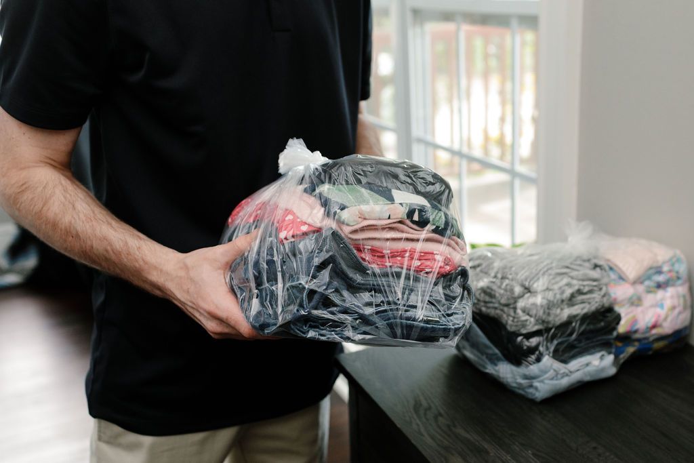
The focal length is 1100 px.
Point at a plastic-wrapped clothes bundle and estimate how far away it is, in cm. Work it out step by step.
Location: (352, 252)
Endpoints: (225, 229), (466, 275)
Size in the image = √((466 − 225)² + (275 − 229)²) = 245 px
Real size ≈ 31.8 cm
Distance from the camera = focal length × real size ÷ size in the image = 1100 × 31.8 ÷ 245 = 142.8 cm
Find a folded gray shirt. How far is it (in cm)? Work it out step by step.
Location: (538, 285)
Endpoints: (472, 285), (607, 286)
Size in the image = √((607 − 472)² + (286 − 285)²) = 135 px
Real size ≈ 21.0 cm
Distance from the camera = focal length × real size ÷ size in the image = 1100 × 21.0 ÷ 135 = 171.1 cm
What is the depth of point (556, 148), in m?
2.052
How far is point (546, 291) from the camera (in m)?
1.695
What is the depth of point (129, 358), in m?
1.717
